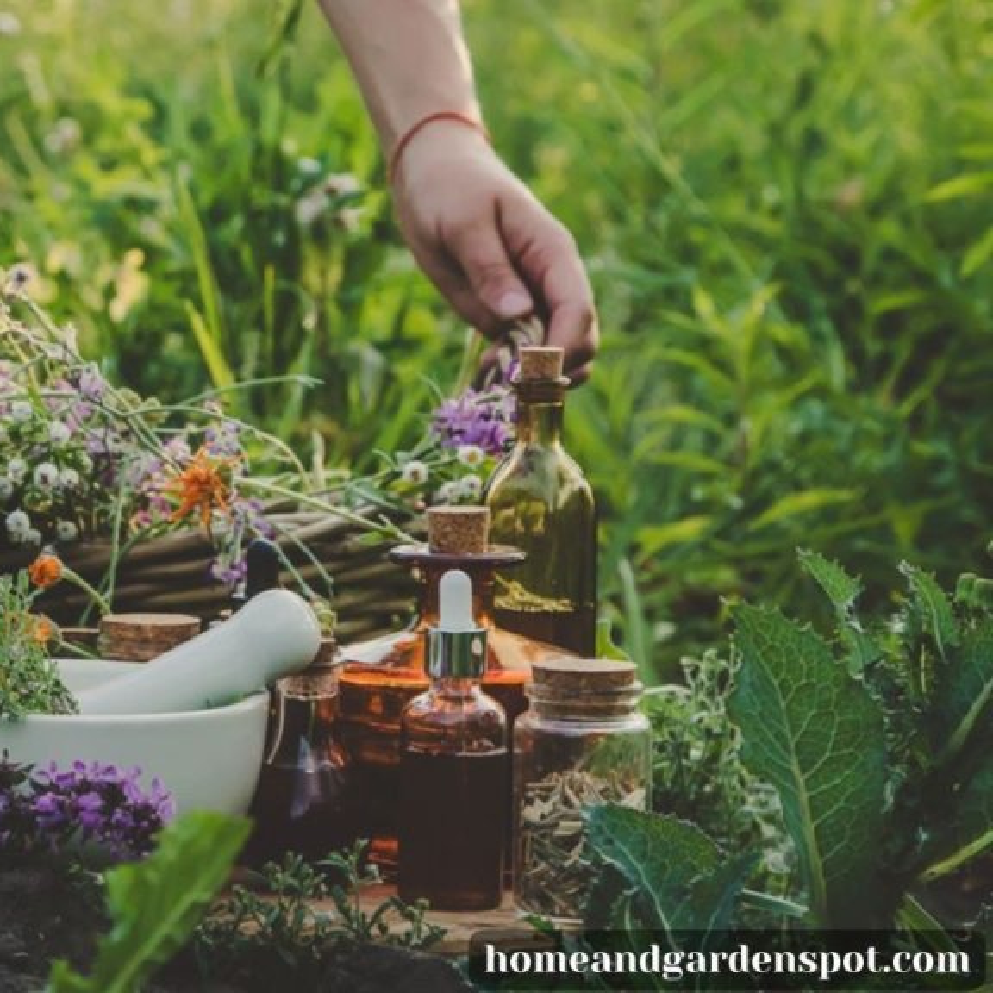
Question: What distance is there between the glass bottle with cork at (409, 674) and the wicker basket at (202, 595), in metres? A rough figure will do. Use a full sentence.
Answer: A straight line from the glass bottle with cork at (409, 674) to the wicker basket at (202, 595) would be 0.14 metres long.

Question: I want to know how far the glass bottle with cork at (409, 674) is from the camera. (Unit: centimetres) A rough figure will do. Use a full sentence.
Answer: The z-distance from the camera to the glass bottle with cork at (409, 674) is 132 centimetres.

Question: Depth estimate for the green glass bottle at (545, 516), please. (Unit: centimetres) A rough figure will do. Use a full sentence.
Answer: The estimated depth of the green glass bottle at (545, 516) from the camera is 136 centimetres.

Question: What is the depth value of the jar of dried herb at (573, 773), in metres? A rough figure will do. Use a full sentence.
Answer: The distance from the camera to the jar of dried herb at (573, 773) is 1.26 metres.

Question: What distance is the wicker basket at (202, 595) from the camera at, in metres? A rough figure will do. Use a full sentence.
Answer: The wicker basket at (202, 595) appears at a camera distance of 1.42 metres.

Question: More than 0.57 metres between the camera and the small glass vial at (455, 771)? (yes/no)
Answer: yes

